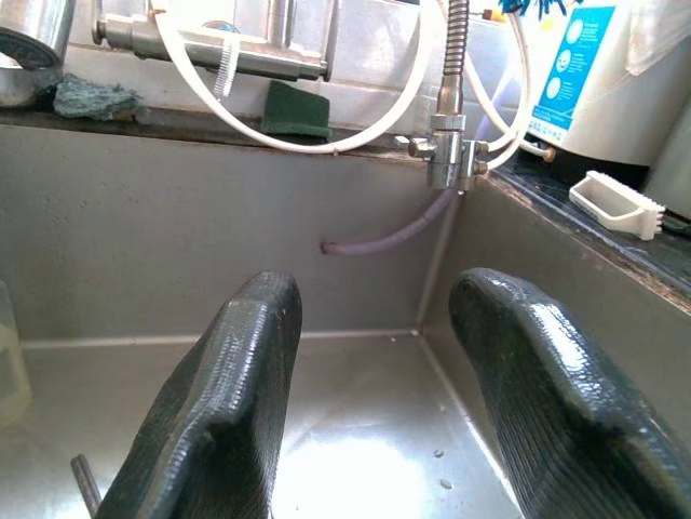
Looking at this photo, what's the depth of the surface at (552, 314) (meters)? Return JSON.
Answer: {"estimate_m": 0.070}
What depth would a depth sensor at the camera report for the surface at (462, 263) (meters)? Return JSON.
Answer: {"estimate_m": 0.435}
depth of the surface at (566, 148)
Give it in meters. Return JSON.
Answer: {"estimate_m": 0.389}
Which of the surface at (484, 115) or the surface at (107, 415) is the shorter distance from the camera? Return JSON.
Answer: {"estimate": "surface at (107, 415)"}
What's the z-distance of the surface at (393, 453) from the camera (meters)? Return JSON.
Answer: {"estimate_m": 0.377}
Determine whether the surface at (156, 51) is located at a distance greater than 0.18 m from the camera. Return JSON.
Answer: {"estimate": true}
